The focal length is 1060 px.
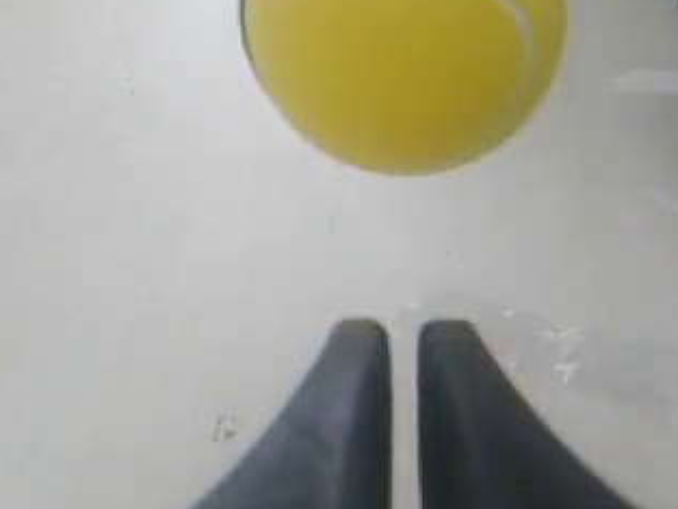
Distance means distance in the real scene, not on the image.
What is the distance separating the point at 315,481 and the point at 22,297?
396mm

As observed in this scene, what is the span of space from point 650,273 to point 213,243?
0.188m

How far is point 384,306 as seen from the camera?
43.7 cm

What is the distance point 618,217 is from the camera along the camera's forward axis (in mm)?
469

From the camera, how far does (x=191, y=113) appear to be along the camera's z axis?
551mm

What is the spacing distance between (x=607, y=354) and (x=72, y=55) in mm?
349

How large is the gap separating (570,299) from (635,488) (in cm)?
9.1

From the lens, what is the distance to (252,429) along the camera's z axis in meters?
0.395

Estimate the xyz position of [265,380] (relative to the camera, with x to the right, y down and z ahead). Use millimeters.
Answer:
(-27, 47, 412)

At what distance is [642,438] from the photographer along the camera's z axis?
38.1 centimetres

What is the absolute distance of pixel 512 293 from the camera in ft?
1.436

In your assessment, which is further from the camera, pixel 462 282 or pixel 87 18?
pixel 87 18

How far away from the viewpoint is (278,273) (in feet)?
1.494

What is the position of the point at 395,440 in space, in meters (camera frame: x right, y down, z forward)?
(0.005, 0.016, 0.096)

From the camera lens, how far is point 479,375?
0.097 m

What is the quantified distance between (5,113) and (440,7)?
0.424 m

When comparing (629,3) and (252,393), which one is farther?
(629,3)

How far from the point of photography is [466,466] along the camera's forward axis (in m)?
0.081

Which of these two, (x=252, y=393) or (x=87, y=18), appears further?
(x=87, y=18)

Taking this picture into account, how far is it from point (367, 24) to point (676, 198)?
0.328m

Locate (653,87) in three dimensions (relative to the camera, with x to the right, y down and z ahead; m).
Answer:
(0.164, -0.087, 0.544)
